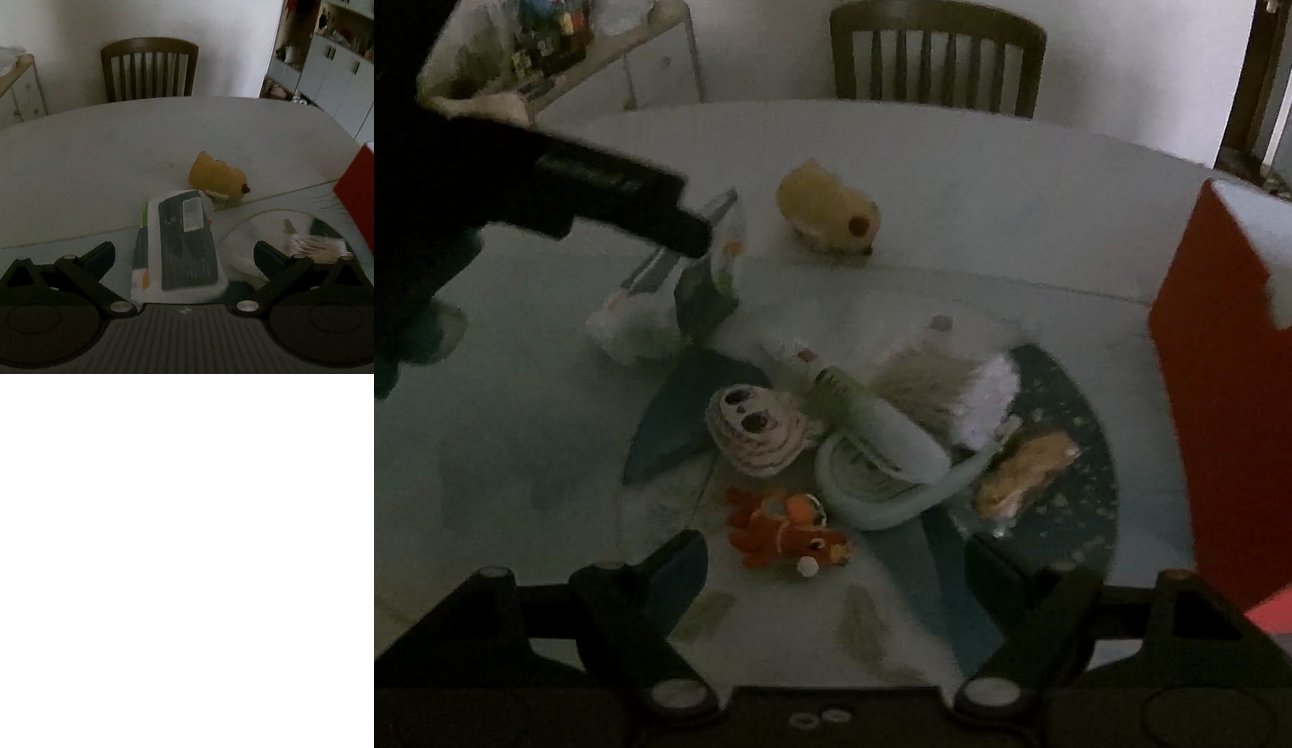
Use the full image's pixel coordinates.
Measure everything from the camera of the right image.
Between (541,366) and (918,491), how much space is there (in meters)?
0.245

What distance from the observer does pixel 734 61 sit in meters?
1.092

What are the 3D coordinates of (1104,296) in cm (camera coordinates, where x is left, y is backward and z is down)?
(-17.8, -31.6, -5.4)

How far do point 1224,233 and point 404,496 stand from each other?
1.576 ft

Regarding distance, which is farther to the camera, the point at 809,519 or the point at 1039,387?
the point at 1039,387

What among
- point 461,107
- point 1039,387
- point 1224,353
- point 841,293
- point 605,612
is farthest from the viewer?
point 461,107

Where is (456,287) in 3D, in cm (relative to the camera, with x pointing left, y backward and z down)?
(32.9, -37.8, -8.3)

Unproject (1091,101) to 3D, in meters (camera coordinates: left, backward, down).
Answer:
(-0.580, -0.997, -0.633)

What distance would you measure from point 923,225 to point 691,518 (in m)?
0.257

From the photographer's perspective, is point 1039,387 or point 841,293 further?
point 841,293

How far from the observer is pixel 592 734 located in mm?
43

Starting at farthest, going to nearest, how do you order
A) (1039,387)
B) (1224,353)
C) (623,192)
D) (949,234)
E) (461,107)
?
1. (461,107)
2. (949,234)
3. (1039,387)
4. (1224,353)
5. (623,192)

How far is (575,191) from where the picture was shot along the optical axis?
0.146 meters

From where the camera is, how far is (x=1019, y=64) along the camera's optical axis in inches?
36.29

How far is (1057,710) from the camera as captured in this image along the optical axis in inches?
1.86

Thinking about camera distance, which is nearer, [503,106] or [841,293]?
[841,293]

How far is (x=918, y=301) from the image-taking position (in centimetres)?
31.7

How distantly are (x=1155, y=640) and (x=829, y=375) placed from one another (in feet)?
0.629

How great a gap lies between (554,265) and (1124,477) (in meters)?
0.415

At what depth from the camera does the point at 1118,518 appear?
0.710ft

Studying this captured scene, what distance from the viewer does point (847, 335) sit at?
30.1 centimetres

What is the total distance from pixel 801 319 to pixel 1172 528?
0.232 meters

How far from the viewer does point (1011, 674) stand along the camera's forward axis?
0.058m
